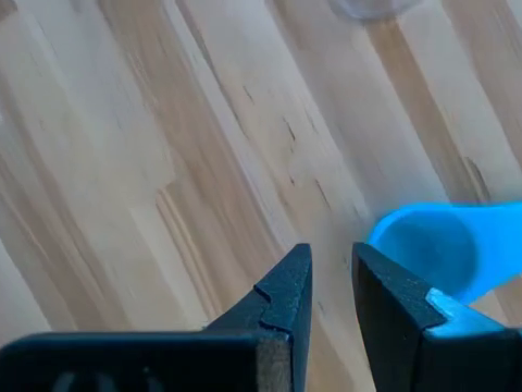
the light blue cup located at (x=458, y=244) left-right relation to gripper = right
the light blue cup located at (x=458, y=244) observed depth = 19 centimeters
